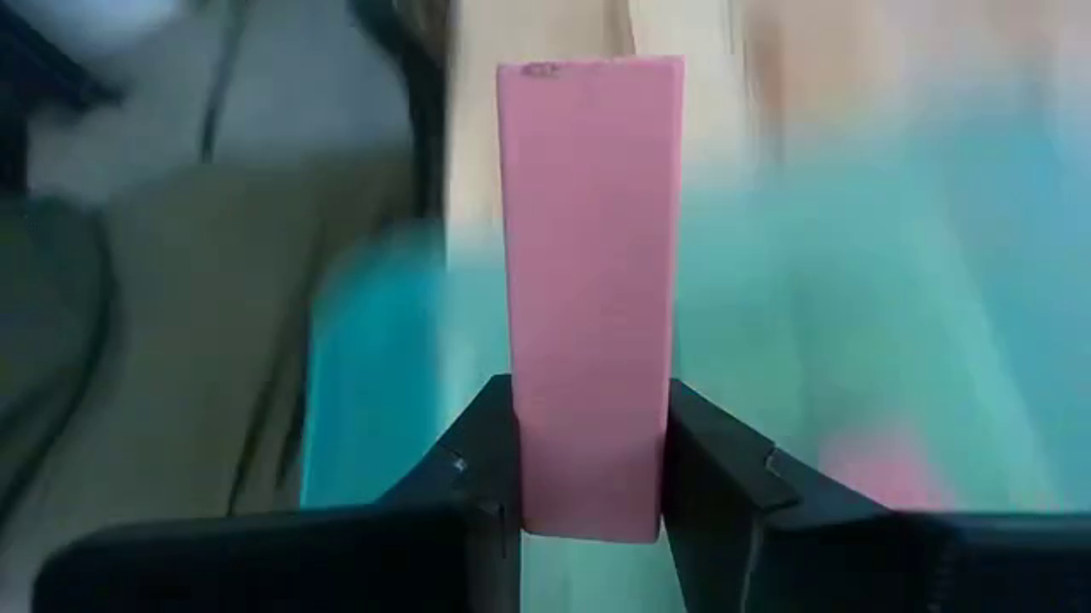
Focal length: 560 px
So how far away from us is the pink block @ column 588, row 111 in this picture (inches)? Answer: About 2.8 in.
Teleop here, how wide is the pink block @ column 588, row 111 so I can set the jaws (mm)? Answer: About 23 mm.
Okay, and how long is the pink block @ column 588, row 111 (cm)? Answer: About 7.2 cm.
